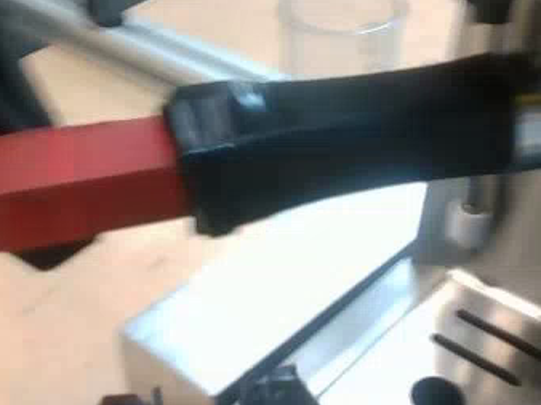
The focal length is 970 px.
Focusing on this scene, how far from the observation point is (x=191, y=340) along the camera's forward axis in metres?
0.354

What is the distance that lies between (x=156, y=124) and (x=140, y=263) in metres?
0.264

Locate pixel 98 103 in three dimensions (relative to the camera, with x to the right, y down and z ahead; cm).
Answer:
(-10.4, -6.0, 58.8)

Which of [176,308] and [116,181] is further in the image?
[176,308]

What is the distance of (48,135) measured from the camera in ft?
0.693

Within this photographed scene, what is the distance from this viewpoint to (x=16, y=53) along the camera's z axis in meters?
0.225

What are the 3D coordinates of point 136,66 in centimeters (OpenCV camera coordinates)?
(-8.2, -8.3, 59.6)

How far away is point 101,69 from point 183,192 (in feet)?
1.407

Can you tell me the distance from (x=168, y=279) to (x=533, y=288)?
17.6cm

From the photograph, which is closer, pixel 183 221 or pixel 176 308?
pixel 176 308

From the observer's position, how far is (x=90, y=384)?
0.405 metres

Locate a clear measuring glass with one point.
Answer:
(344, 15)

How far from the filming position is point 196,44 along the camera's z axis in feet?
1.932

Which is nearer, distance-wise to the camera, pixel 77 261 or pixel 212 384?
pixel 212 384

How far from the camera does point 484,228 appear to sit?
13.63 inches

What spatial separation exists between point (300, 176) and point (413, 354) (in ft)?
0.472

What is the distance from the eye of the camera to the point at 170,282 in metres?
0.457

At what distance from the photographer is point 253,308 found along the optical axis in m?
0.368
